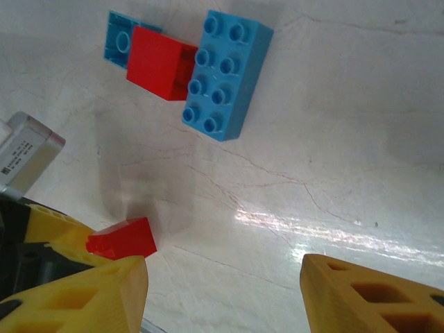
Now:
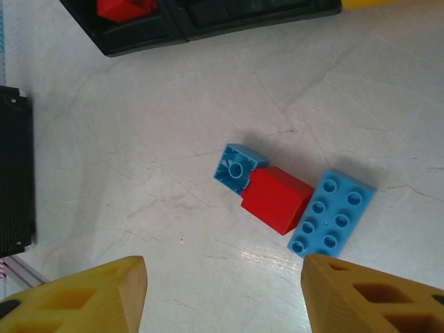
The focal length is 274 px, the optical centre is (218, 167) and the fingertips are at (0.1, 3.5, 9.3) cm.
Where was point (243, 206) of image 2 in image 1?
[128, 78]
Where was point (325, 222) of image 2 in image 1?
[213, 77]
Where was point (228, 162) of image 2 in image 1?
[115, 35]
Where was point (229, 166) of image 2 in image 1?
[116, 39]
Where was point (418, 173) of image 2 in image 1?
out of view
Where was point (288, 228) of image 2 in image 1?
[172, 91]
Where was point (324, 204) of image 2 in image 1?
[208, 51]
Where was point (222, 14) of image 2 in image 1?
out of view
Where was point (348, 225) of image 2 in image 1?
[234, 69]
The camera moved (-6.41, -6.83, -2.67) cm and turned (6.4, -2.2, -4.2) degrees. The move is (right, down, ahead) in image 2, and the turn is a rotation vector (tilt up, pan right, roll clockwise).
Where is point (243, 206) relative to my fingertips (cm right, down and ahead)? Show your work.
Match in image 1: (128, 78)
Lens distortion: small
Without the rotation = (128, 78) rotated by (-6.4, 2.2, 4.2) degrees = (147, 106)
Disparity in y = 106 − 206 = -100 px
Pixels from centre = 106 − 167 = -61 px
Depth = (focal length × move down − pixels from centre × move ahead) ÷ disparity = (274 × (-6.83) − (-61) × (-2.67)) ÷ (-100) = (-1871.42 − 162.87) ÷ (-100) = -2034.29 ÷ (-100) = 20.3 cm
Right of the camera = (x − centre x) × depth ÷ focal length = (243 − 218) × 20.3 ÷ 274 = 1.9 cm
Down from the camera = (y − centre y) × depth ÷ focal length = (206 − 167) × 20.3 ÷ 274 = 2.9 cm
Offset = (right, down, depth) − fingertips = (1.9, 2.9, 20.3) − (0.1, 3.5, 9.3) = (1.8, -0.6, 11.0) cm
Is that point where the fingertips would close? no
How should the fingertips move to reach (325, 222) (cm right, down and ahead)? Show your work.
Match in image 1: (213, 77)
Lens distortion: small
Without the rotation = (213, 77) rotated by (-6.4, 2.2, 4.2) degrees = (229, 110)
Disparity in y = 110 − 222 = -112 px
Pixels from centre = 110 − 167 = -57 px
Depth = (focal length × move down − pixels from centre × move ahead) ÷ disparity = (274 × (-6.83) − (-57) × (-2.67)) ÷ (-112) = (-1871.42 − 152.19) ÷ (-112) = -2023.61 ÷ (-112) = 18.1 cm
Right of the camera = (x − centre x) × depth ÷ focal length = (325 − 218) × 18.1 ÷ 274 = 7.1 cm
Down from the camera = (y − centre y) × depth ÷ focal length = (222 − 167) × 18.1 ÷ 274 = 3.6 cm
Offset = (right, down, depth) − fingertips = (7.1, 3.6, 18.1) − (0.1, 3.5, 9.3) = (7.0, 0.1, 8.8) cm
Is that point where the fingertips would close? no
